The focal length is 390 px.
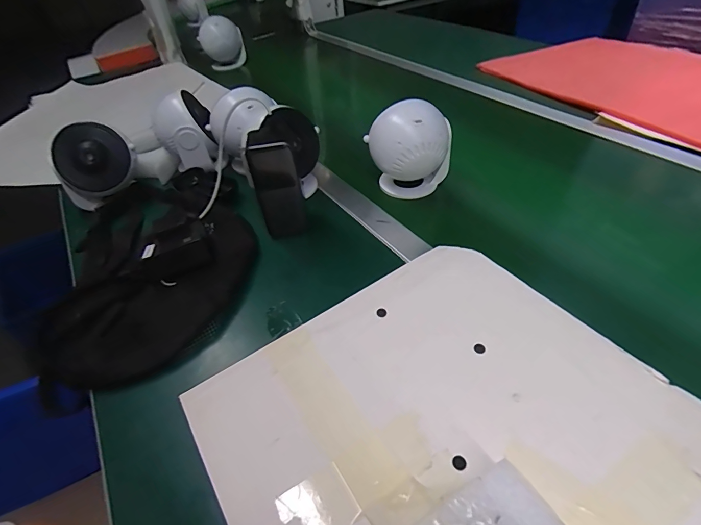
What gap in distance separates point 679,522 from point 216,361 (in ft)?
1.248

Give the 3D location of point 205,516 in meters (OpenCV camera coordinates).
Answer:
(-0.105, 0.184, 0.286)

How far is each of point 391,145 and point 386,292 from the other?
0.206 m

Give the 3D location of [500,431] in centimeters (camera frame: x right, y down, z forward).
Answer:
(11.9, 13.5, 31.5)

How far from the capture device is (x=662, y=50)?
90.1cm

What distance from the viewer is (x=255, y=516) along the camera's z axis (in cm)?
28.2

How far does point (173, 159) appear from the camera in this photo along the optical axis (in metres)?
0.652

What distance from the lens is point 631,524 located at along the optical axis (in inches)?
10.41

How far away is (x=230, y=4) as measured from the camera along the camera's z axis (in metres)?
2.040

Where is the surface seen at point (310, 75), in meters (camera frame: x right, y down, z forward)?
(-0.147, -0.689, 1.452)

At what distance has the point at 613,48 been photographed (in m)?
0.939

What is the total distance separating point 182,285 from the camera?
466 millimetres

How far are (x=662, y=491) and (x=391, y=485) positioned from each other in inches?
7.42

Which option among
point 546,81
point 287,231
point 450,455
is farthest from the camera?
point 546,81

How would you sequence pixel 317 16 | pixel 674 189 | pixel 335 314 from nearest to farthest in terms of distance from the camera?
pixel 335 314
pixel 674 189
pixel 317 16

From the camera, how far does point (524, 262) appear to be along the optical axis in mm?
1291

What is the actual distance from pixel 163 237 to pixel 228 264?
0.092m

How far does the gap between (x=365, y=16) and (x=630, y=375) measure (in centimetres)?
153.5

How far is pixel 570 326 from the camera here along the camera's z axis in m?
0.367

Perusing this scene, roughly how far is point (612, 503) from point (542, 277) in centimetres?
108.3

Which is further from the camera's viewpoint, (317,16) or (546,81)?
(317,16)

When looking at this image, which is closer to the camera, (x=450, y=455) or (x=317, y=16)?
(x=450, y=455)
